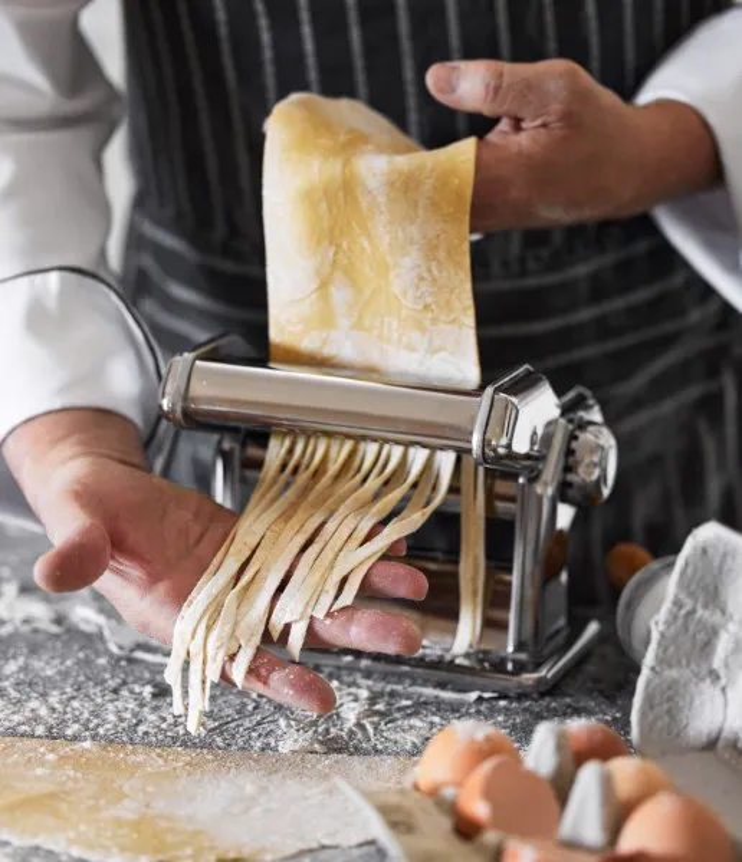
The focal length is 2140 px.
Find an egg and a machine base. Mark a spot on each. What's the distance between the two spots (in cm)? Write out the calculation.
Egg: pixel (675, 831), depth ≈ 101.6 cm
Machine base: pixel (469, 665), depth ≈ 132.4 cm
Difference across the image ≈ 9.5 cm
Depth difference = 132.4 - 101.6 = 30.8 cm
Straight-line distance = √(difference across the image² + depth difference²) = √(9.5² + 30.8²) = 32.2 cm
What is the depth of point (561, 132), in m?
1.337
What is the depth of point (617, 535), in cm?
160.3
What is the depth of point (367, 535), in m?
1.268
